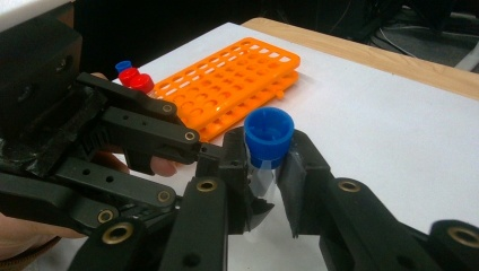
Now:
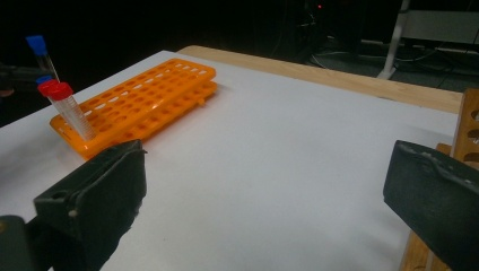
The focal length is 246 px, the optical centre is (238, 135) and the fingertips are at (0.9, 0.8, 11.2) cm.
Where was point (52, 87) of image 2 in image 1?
[134, 79]
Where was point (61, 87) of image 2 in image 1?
[144, 80]
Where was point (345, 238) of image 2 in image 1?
out of view
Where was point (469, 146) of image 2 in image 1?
out of view
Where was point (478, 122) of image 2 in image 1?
out of view
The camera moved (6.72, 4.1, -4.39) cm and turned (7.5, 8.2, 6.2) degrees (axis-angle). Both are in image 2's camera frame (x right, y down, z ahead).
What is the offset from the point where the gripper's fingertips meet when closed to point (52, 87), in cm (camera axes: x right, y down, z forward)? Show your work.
Same point in image 1: (134, 79)
Lens distortion: small
With the camera's turn undone = (134, 79) rotated by (-7.5, -8.2, -6.2) degrees = (88, 123)
Shift in x = 88 - 52 = 36 px
Pixels from centre = 88 - 238 = -150 px
Depth = (focal length * move right - pixels from centre * move ahead) / shift = (246 * 6.72 - (-150) * (-4.39)) / 36 = (1653.12 - 658.5) / 36 = 994.62 / 36 = 27.6 cm
Right of the camera: about -21.1 cm
Down from the camera: about -5.5 cm
Offset = (right, down, depth) - fingertips = (-21.1, -5.5, 27.6) - (0.9, 0.8, 11.2) = (-22.0, -6.3, 16.4) cm
Between the fingers? no
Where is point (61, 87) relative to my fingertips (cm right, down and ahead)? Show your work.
Same point in image 1: (144, 80)
Lens distortion: small
With the camera's turn undone = (144, 80) rotated by (-7.5, -8.2, -6.2) degrees = (99, 123)
Shift in x = 99 - 61 = 38 px
Pixels from centre = 99 - 238 = -139 px
Depth = (focal length * move right - pixels from centre * move ahead) / shift = (246 * 6.72 - (-139) * (-4.39)) / 38 = (1653.12 - 610.21) / 38 = 1042.91 / 38 = 27.4 cm
Right of the camera: about -19.9 cm
Down from the camera: about -5.5 cm
Offset = (right, down, depth) - fingertips = (-19.9, -5.5, 27.4) - (0.9, 0.8, 11.2) = (-20.8, -6.3, 16.2) cm
Between the fingers? no
